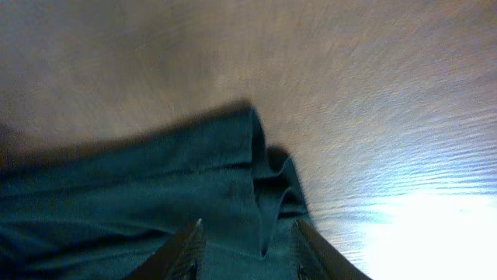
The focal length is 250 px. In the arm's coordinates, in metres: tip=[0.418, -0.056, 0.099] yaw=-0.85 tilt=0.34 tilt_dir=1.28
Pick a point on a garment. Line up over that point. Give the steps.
Garment: at (94, 210)
Spot straight below the gripper: (272, 165)
Gap right in the picture: about -0.167 m
Gap up in the picture: about -0.052 m
Picture right, in the arm's axes = (cos(yaw), sin(yaw)) = (cos(-0.85), sin(-0.85)) = (0.660, -0.751)
Picture up, in the arm's axes = (-sin(yaw), cos(yaw)) = (0.751, 0.660)
Move = gap right * picture right + gap up * picture up = -0.167 * (0.660, -0.751) + (-0.052) * (0.751, 0.660) = (-0.149, 0.091) m
Target = tip + move = (0.418, -0.056) + (-0.149, 0.091) = (0.269, 0.035) m
Length of the move = sqrt((-0.149)^2 + 0.091^2) = 0.175 m
Lined up to begin with (within 0.02 m)? 0.175 >= 0.02, so no
